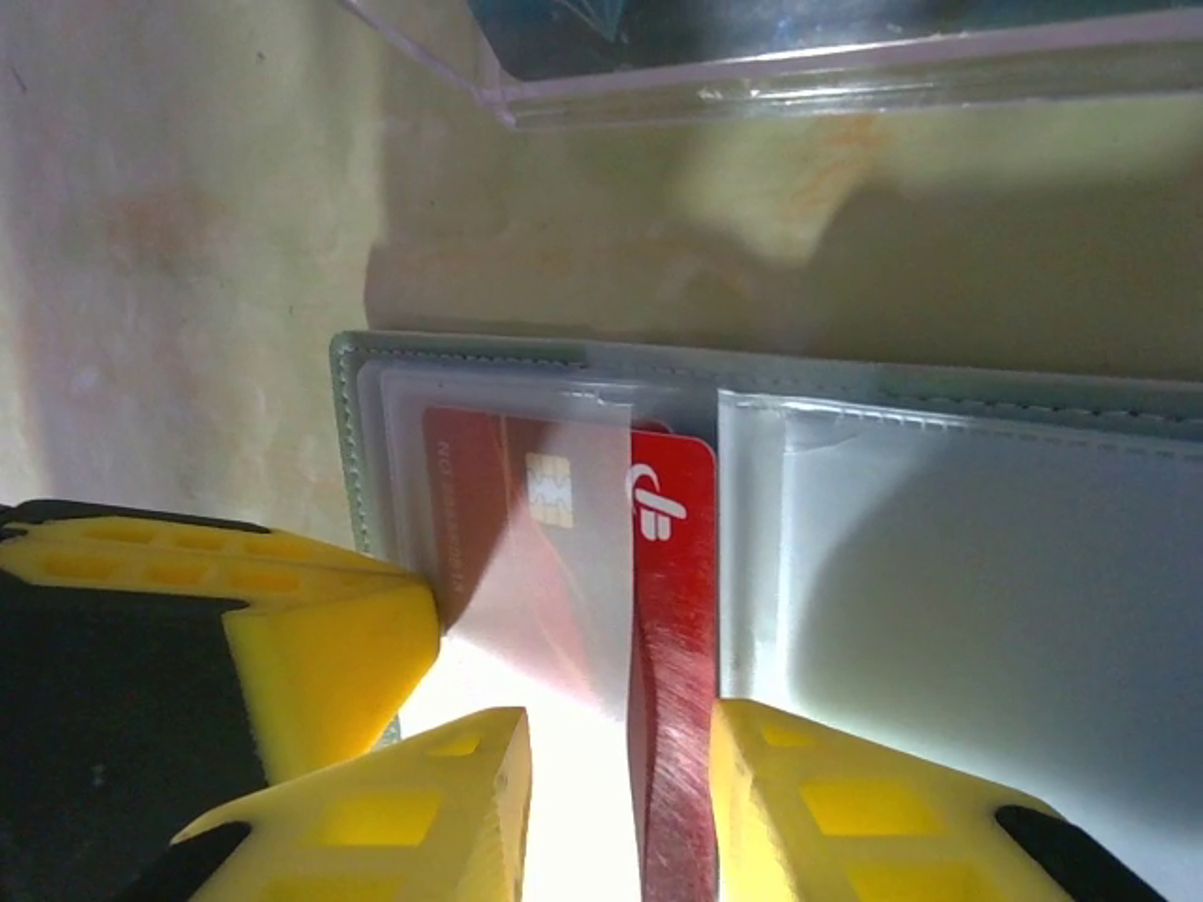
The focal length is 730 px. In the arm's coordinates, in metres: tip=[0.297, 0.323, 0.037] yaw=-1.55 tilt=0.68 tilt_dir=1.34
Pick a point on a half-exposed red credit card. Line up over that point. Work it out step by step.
Half-exposed red credit card: at (673, 621)
Spot straight below the gripper: (679, 688)
Offset right in the picture ≈ -0.001 m
Offset up in the picture ≈ 0.011 m
Picture right, in the arm's axes = (cos(yaw), sin(yaw)) = (cos(-1.55), sin(-1.55)) = (0.021, -1.000)
Picture up, in the arm's axes = (-sin(yaw), cos(yaw)) = (1.000, 0.021)
Move = offset right × picture right + offset up × picture up = -0.001 × (0.021, -1.000) + 0.011 × (1.000, 0.021) = (0.011, 0.001) m
Goal = tip + move = (0.297, 0.323) + (0.011, 0.001) = (0.308, 0.324) m
Length of the move = √(0.011² + 0.001²) = 0.011 m
Lined up already (within 0.02 m)? 0.011 < 0.02, so yes
